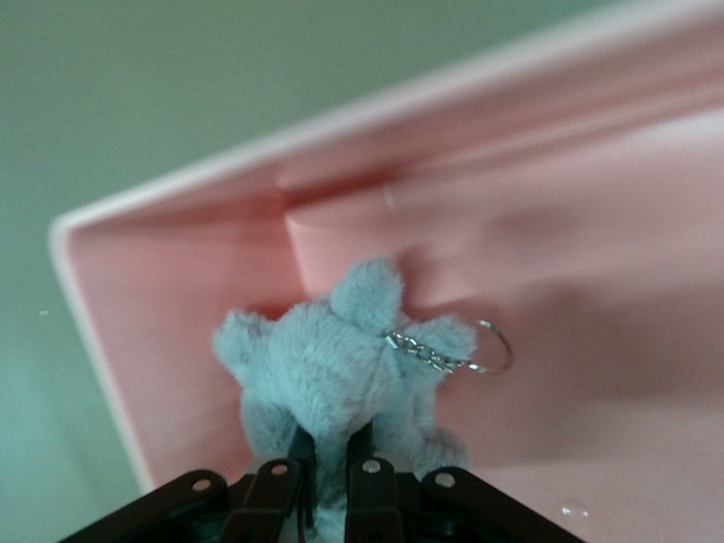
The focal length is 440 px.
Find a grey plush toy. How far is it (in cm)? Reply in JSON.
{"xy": [320, 370], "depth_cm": 13.8}
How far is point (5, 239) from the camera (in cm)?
35.7
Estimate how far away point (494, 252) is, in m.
0.17
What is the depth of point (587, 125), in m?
0.14
